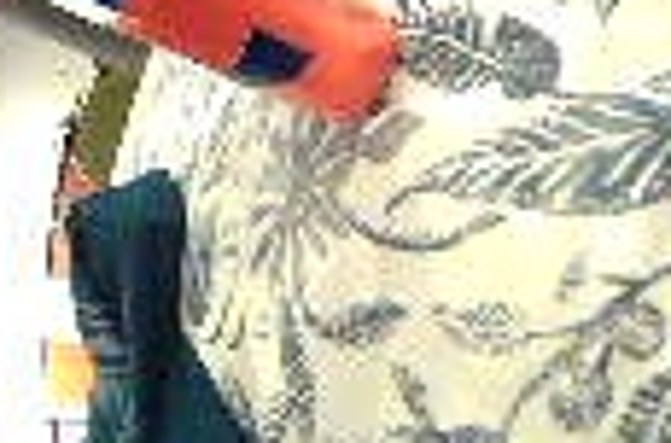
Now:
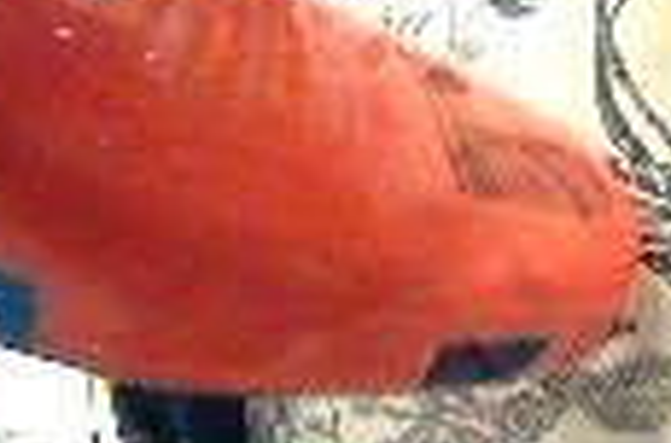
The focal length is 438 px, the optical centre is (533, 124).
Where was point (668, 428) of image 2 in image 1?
[400, 154]
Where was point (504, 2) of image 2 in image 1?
out of view
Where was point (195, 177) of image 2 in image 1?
out of view
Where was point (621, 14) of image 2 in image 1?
out of view
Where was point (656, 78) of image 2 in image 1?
out of view
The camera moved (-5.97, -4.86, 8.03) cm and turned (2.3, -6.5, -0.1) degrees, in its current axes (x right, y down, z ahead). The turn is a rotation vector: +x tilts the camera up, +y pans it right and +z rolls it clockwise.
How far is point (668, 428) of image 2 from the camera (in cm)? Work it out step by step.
In image 1: (400, 154)
Lens distortion: too large to triangulate
Estimated depth ~ 8.0 cm
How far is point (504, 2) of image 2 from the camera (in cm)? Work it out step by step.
In image 1: out of view, so can't triangulate
Estimated depth ~ 16.1 cm
